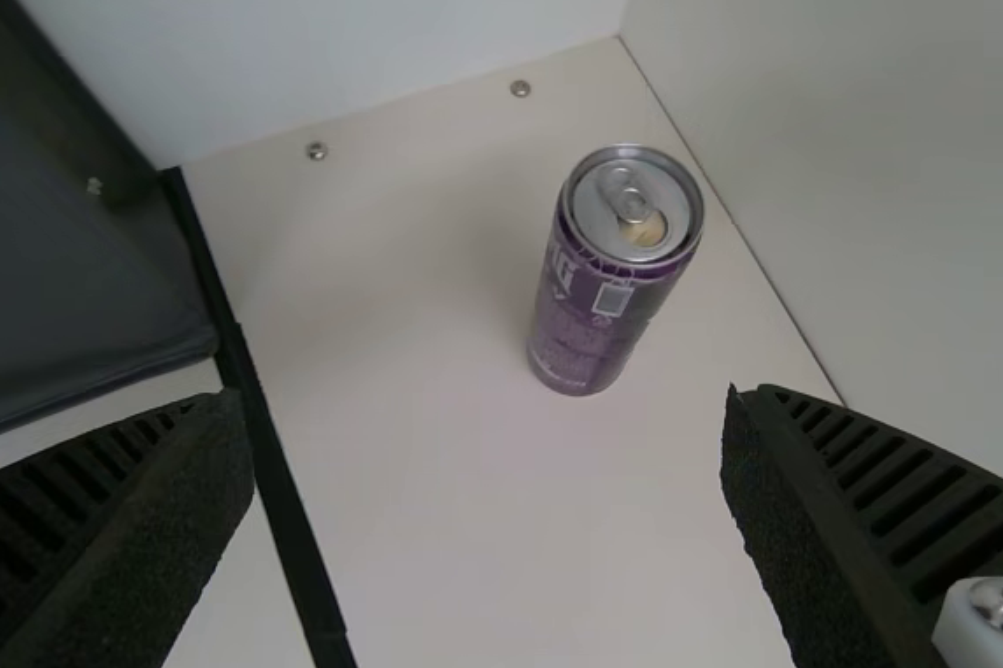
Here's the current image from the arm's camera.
Q: Depth estimate for the can, please.
1) 21.0 inches
2) 10.0 inches
A: 2)
Q: How wide does the hand have to open to take the can?
1) 3.5 inches
2) 0.7 inches
3) 1.2 inches
4) 2.0 inches
A: 4)
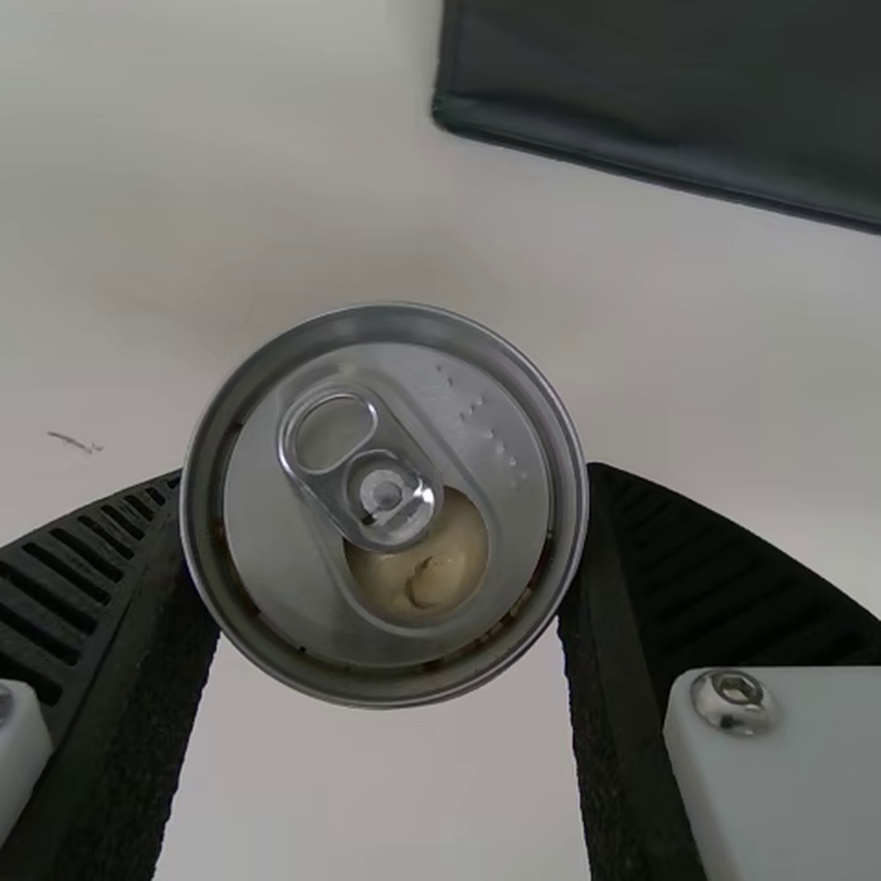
Q: Depth estimate for the can, please.
1) 7.1 inches
2) 25.2 inches
3) 13.4 inches
4) 3.8 inches
A: 4)
